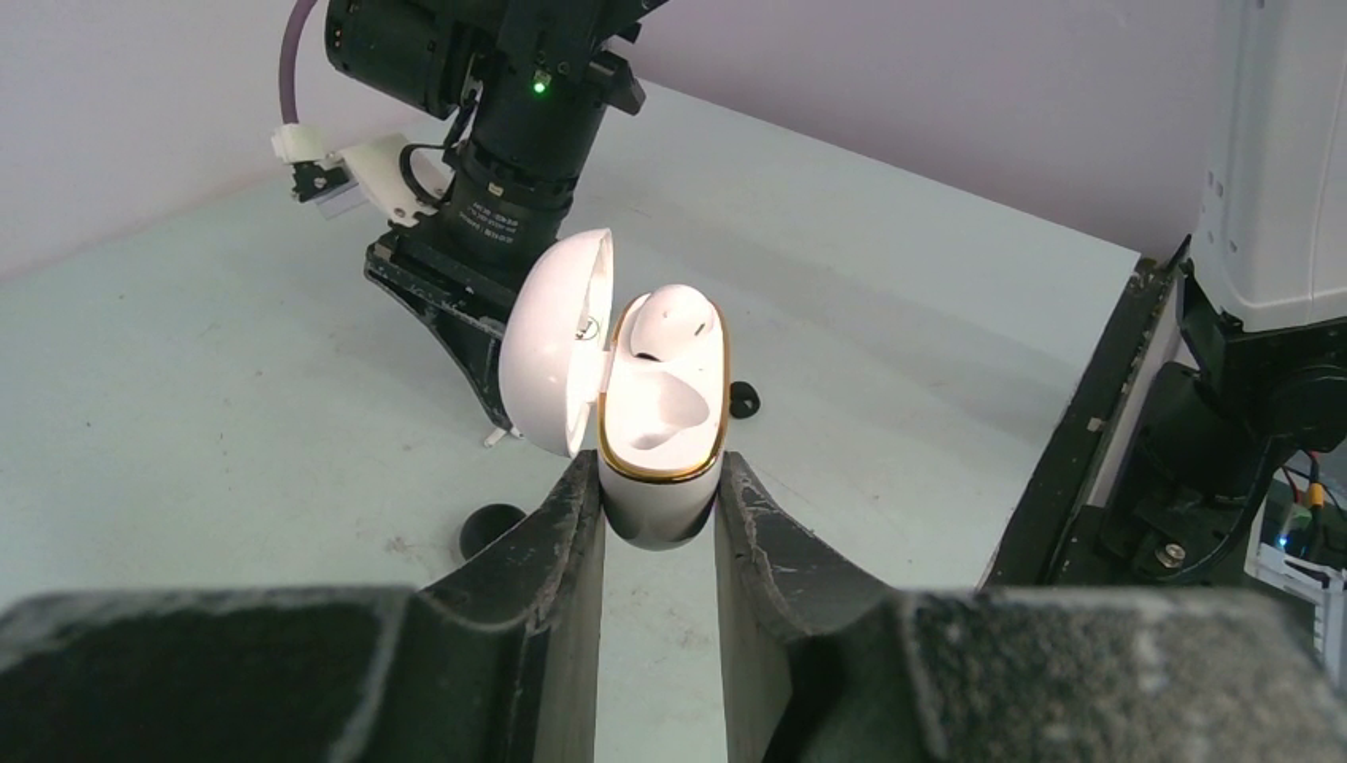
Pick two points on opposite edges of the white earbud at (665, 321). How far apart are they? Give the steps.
Physical span ≈ 1.2 cm
Edge pixels: (645, 301), (689, 345)
Span in the image = √((689 − 645)² + (345 − 301)²) = 62 px
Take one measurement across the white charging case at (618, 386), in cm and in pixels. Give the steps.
Physical span ≈ 4.3 cm
Edge pixels: (512, 310), (721, 460)
Span in the image = √((721 − 512)² + (460 − 310)²) = 257 px
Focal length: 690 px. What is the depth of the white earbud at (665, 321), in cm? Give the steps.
Depth = focal length × physical span / span in the image = 690 × 1.2 / 62 = 13.4 cm
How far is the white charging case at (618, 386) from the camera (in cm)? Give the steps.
Depth = focal length × physical span / span in the image = 690 × 4.3 / 257 = 11.5 cm
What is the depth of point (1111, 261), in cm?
60.4
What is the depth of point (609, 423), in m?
0.117
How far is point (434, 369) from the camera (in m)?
0.479
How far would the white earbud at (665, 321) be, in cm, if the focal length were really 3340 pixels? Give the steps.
Depth = focal length × physical span / span in the image = 3340 × 1.2 / 62 = 64.6 cm
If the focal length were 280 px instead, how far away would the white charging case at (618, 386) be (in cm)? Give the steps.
Depth = focal length × physical span / span in the image = 280 × 4.3 / 257 = 4.7 cm
